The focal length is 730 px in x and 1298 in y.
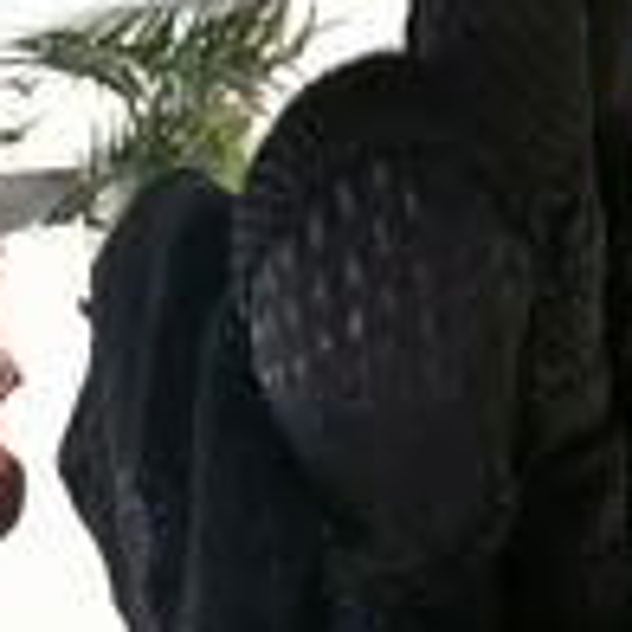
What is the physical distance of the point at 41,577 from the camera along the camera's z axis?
3195 mm

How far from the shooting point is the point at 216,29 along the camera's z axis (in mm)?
172

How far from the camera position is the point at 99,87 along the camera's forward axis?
17.7 cm

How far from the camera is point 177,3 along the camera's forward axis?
6.79 inches

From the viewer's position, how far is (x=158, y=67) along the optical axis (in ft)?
0.568
